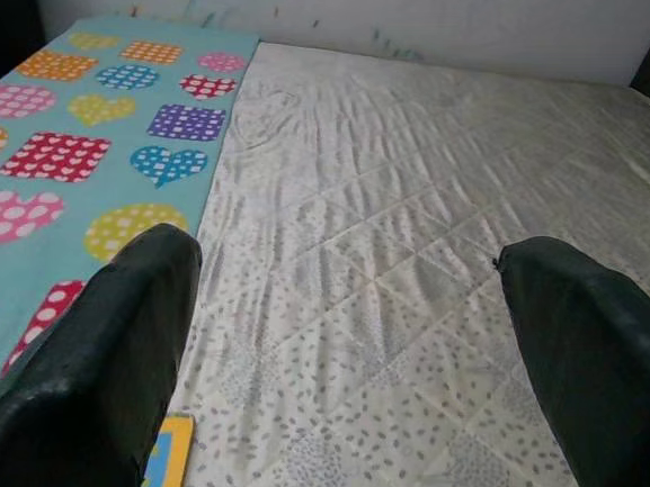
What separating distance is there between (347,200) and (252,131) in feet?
0.899

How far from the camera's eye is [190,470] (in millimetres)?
404

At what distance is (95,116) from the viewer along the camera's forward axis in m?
0.846

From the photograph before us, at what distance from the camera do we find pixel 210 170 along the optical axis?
768mm

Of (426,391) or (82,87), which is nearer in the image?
(426,391)

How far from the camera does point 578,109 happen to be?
1.241 m

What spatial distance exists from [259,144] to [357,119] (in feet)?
0.828

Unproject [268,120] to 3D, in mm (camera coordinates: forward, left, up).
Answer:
(932, 116, 252)

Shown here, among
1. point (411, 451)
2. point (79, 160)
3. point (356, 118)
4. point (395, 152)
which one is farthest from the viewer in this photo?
point (356, 118)

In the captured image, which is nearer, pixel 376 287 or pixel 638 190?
pixel 376 287

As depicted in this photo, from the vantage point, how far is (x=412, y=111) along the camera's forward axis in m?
1.069

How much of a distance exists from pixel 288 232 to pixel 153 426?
23.44 inches

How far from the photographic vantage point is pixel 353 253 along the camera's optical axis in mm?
653

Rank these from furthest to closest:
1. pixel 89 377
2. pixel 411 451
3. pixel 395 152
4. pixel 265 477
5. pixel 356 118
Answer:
pixel 356 118, pixel 395 152, pixel 411 451, pixel 265 477, pixel 89 377

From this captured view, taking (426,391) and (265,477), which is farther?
(426,391)

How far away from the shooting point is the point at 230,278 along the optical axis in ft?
1.920

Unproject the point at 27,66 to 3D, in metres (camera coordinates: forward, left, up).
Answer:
(0.947, 0.630, 0.375)

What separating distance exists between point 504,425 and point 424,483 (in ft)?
0.373

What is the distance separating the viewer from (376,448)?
441 mm

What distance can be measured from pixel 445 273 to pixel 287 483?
1.165 ft

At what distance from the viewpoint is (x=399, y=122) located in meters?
1.019

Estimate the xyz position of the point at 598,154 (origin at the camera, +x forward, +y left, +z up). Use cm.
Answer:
(103.7, -61.7, 20.1)

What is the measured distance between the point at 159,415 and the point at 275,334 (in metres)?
0.455
